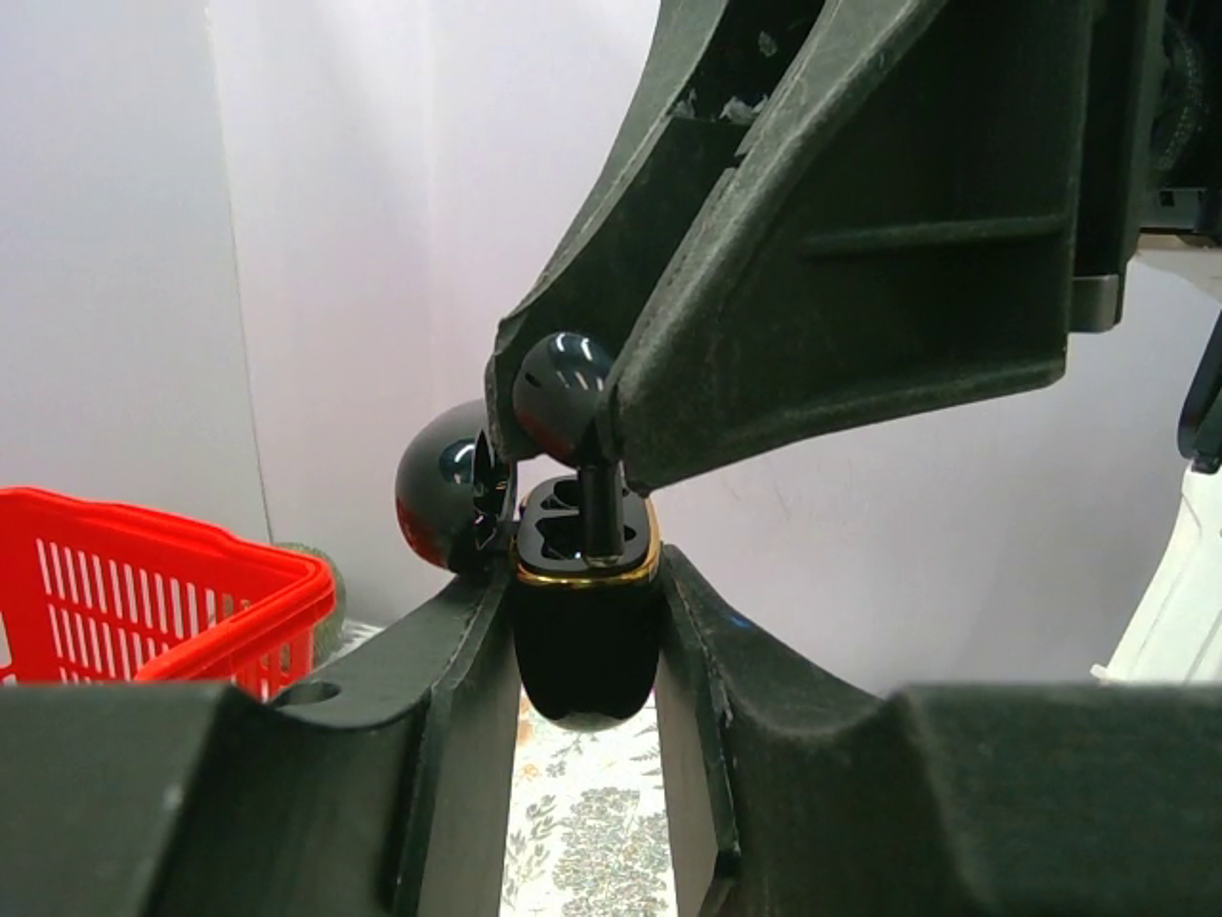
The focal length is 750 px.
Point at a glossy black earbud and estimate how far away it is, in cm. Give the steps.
Pixel: (455, 488)
Edges: (398, 519), (510, 469)
Apparent size = √((510 − 398)² + (519 − 469)²) = 123 px
True size ≈ 1.8 cm
Depth = focal length × true size / apparent size = 750 × 1.8 / 123 = 11.0 cm
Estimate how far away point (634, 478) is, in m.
0.083
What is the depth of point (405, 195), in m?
0.713
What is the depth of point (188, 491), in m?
0.778
